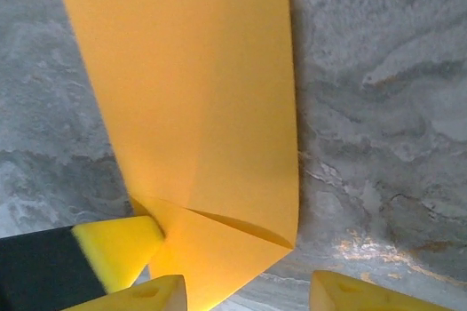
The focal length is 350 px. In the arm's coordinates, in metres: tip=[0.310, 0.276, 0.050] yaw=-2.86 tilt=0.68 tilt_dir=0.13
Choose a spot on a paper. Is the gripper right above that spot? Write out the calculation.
Paper: at (182, 25)
Spot straight below the gripper: (308, 236)
Offset right in the image ≈ -0.049 m
Offset up in the image ≈ 0.068 m
Image right, in the arm's axes = (cos(yaw), sin(yaw)) = (cos(-2.86), sin(-2.86)) = (-0.961, -0.278)
Image up, in the arm's axes = (-sin(yaw), cos(yaw)) = (0.278, -0.961)
Move = offset right · image right + offset up · image up = -0.049 · (-0.961, -0.278) + 0.068 · (0.278, -0.961) = (0.066, -0.052) m
New position = tip + move = (0.310, 0.276) + (0.066, -0.052) = (0.376, 0.224) m
Length of the move = √(0.066² + (-0.052)²) = 0.084 m
Lined up (within 0.02 m)? 0.084 ≥ 0.02, so no
